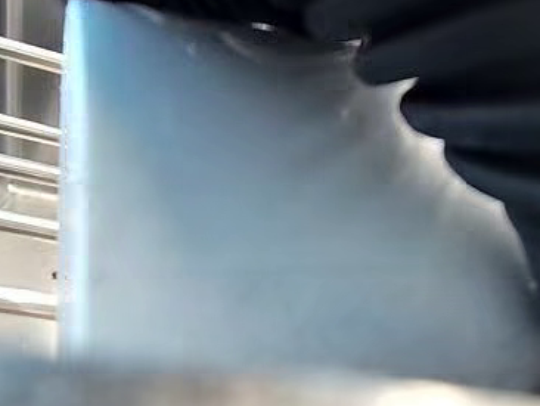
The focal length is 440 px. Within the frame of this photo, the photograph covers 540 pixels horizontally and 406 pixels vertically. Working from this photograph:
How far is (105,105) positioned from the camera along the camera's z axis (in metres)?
0.089

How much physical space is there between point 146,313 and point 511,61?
85 mm

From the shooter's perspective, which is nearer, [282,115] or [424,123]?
[424,123]

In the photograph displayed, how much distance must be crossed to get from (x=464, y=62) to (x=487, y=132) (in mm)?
23

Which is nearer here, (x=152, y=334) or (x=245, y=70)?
(x=152, y=334)

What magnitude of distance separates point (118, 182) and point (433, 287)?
58 mm

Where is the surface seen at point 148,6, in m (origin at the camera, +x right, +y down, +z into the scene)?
(-0.028, -0.045, 0.101)

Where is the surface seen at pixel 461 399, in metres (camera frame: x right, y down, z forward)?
(0.027, 0.027, 0.064)

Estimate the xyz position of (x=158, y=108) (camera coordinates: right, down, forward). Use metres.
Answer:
(-0.022, -0.019, 0.090)

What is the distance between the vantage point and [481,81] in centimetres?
9.2

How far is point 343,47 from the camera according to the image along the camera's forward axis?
99mm

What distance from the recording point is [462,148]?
7.0 centimetres

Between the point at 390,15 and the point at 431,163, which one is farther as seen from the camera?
the point at 431,163

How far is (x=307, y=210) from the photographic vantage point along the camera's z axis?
0.079m

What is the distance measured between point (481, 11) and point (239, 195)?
0.061 m

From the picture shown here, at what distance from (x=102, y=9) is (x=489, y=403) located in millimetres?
105

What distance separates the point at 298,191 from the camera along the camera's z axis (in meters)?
0.081

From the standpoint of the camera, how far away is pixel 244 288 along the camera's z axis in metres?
0.074

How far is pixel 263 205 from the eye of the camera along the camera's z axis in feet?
0.262

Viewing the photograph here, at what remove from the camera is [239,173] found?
0.082 metres
